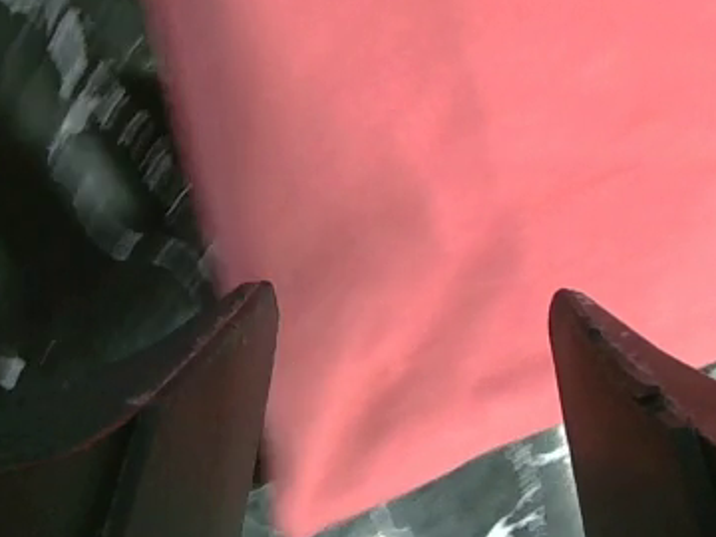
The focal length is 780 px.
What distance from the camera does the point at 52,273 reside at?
164 millimetres

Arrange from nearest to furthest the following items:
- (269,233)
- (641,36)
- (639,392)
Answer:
1. (639,392)
2. (269,233)
3. (641,36)

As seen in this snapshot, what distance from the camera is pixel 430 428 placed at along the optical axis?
0.619 ft

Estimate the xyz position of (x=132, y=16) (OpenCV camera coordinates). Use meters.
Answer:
(-0.045, -0.051, 0.157)

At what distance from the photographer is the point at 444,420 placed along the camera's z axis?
0.190 m

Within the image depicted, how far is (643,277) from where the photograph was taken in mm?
207

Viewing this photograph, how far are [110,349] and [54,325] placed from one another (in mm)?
13

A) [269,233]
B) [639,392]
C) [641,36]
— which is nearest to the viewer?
[639,392]

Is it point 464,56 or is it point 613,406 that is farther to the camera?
point 464,56

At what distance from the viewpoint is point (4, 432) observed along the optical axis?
8.3cm

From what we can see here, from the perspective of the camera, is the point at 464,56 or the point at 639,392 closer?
the point at 639,392

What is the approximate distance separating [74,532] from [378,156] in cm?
11.4

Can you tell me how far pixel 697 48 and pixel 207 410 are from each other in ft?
0.524

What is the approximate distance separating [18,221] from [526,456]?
0.153 m

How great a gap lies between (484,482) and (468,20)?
131 millimetres

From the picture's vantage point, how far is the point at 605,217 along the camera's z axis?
0.650 ft

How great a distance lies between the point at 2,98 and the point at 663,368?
0.129m

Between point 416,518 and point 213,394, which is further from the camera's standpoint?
point 416,518

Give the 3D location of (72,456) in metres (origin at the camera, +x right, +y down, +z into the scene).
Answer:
(-0.026, 0.017, 0.074)

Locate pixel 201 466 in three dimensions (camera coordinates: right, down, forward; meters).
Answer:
(-0.021, 0.027, 0.109)

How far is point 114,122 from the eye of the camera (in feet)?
0.529

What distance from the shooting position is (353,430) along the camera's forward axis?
0.179 m

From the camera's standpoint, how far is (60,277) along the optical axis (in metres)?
0.165
